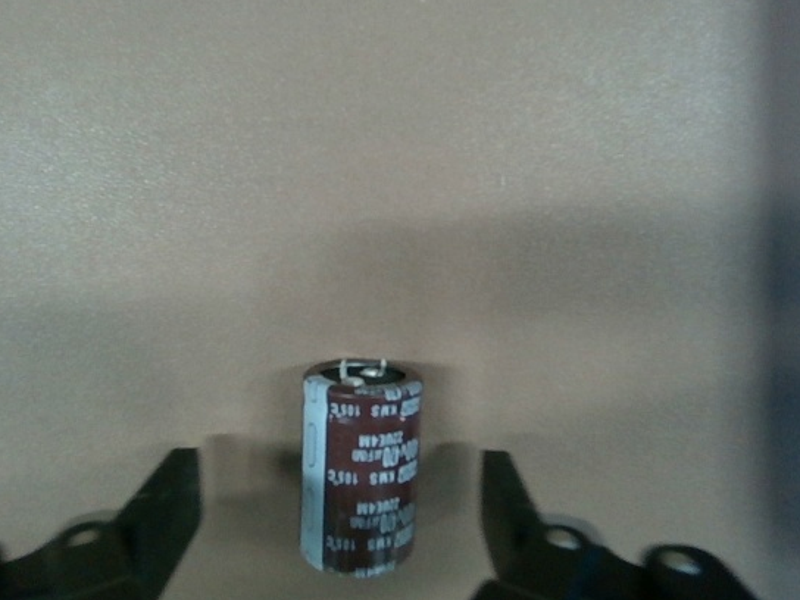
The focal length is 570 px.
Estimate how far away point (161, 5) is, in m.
0.147
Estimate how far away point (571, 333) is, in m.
0.157
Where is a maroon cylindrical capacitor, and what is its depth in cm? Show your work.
Position in the image: (362, 468)
Edges: (302, 466), (418, 469)
Apparent span = sqrt((418 - 302)**2 + (469 - 466)**2) = 116 px
Actual span ~ 2.8 cm
Depth = focal length * actual span / apparent span = 570 * 2.8 / 116 = 13.8 cm
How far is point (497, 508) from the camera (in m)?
0.134
